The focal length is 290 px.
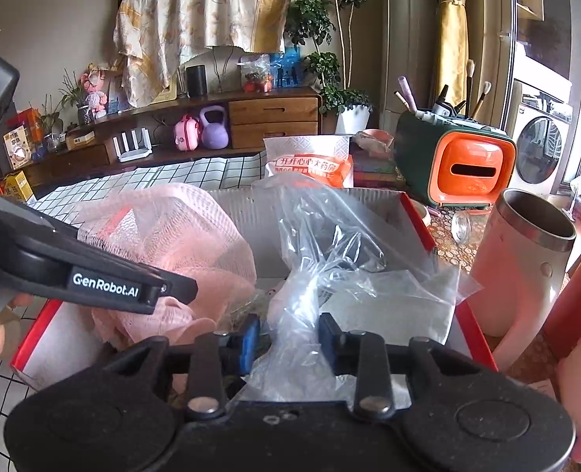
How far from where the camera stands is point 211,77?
5.400 feet

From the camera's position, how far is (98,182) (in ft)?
1.877

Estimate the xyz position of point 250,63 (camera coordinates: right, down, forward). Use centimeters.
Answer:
(-22.6, -97.9, 143.1)

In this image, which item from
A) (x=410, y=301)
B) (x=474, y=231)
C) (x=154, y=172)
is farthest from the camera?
(x=154, y=172)

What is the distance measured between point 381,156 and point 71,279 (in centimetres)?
47.8

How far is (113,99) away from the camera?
1.575 m

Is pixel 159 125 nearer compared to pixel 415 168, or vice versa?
pixel 415 168

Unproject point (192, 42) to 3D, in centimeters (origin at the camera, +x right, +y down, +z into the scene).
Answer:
(-57.7, -116.3, 138.2)

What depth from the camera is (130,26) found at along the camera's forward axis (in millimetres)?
1220

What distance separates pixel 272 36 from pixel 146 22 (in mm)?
800

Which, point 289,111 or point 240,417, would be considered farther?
point 289,111

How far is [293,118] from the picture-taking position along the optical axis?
4.980 ft

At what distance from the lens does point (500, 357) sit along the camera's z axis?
6.96 inches

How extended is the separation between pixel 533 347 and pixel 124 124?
2078mm

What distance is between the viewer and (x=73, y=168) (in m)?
1.544

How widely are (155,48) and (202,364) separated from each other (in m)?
1.928

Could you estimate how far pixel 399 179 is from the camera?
476 mm

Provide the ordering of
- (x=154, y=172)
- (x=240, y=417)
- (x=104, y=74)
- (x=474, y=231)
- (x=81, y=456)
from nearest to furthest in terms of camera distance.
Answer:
1. (x=81, y=456)
2. (x=240, y=417)
3. (x=474, y=231)
4. (x=154, y=172)
5. (x=104, y=74)

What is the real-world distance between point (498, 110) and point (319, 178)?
1375mm

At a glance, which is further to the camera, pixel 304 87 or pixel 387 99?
pixel 304 87

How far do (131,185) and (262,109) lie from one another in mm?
1125

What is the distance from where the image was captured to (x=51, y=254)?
76 mm

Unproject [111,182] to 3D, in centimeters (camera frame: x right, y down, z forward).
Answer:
(-40.8, -12.8, 56.6)
